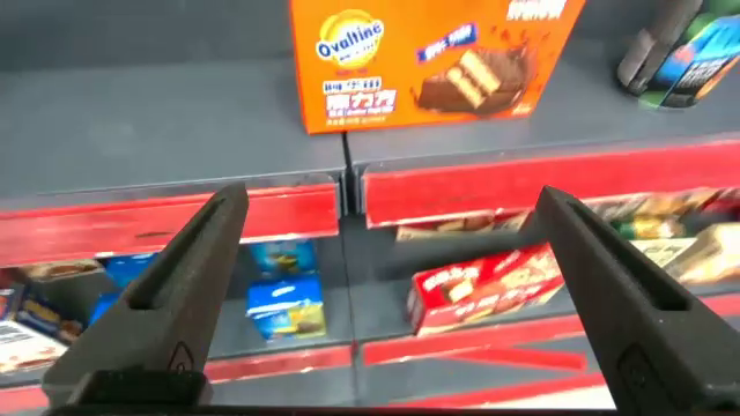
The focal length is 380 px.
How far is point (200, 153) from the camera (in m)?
0.284
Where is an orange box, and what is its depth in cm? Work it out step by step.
Pixel: (407, 62)
Edge pixels: (297, 66), (554, 66)
Size in pixels = 554 - 297 = 257 px
Actual size: about 17.6 cm
Depth = focal length * actual size / size in pixels = 380 * 17.6 / 257 = 26.0 cm
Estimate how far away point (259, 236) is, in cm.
28.5
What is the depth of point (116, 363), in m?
0.064
